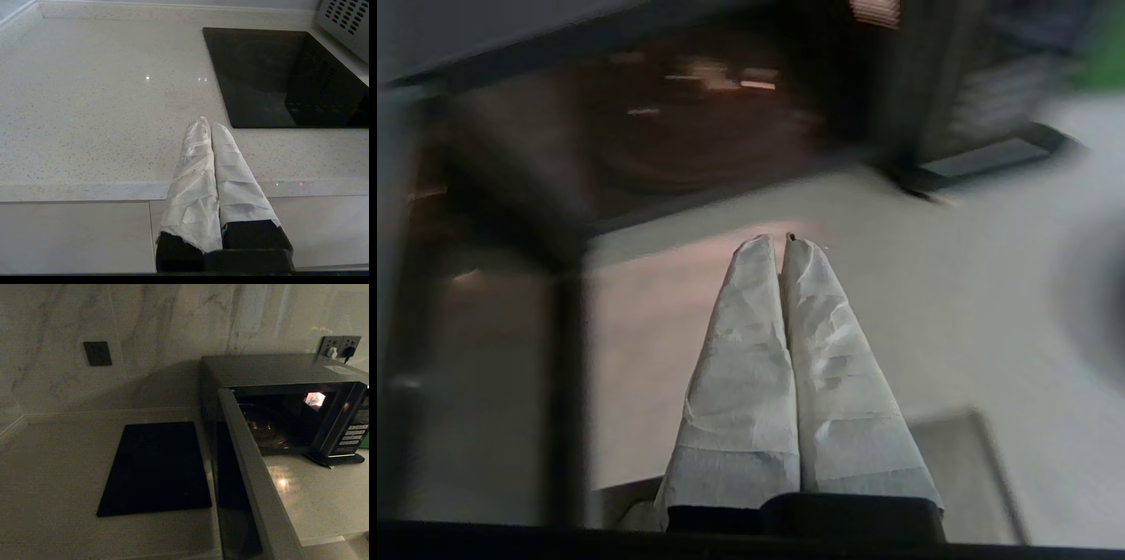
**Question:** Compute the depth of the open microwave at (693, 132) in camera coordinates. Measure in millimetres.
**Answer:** 558 mm

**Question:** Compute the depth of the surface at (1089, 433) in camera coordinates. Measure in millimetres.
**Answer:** 443 mm

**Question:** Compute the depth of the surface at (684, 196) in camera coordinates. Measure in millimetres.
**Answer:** 543 mm

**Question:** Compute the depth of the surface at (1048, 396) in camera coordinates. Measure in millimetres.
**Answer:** 457 mm

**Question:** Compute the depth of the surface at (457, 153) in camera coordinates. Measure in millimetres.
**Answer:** 357 mm

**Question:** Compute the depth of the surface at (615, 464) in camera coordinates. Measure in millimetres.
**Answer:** 482 mm

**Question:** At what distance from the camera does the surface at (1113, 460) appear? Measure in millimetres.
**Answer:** 435 mm

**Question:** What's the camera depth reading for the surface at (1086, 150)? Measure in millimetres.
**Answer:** 531 mm

